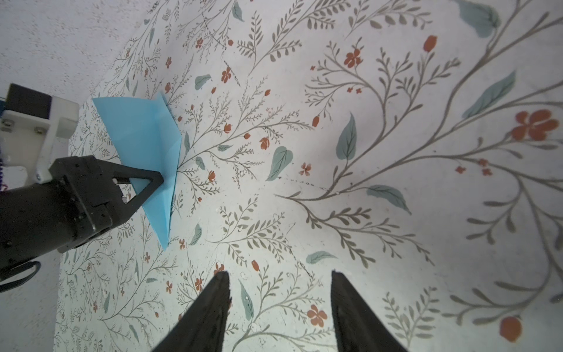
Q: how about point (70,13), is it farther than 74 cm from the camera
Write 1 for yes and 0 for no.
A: 0
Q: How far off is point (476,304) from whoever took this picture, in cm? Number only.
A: 10.2
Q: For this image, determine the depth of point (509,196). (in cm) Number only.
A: 10.1
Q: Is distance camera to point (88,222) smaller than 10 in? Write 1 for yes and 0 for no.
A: 1
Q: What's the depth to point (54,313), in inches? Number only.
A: 19.5
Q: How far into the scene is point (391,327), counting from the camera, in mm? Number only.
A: 121
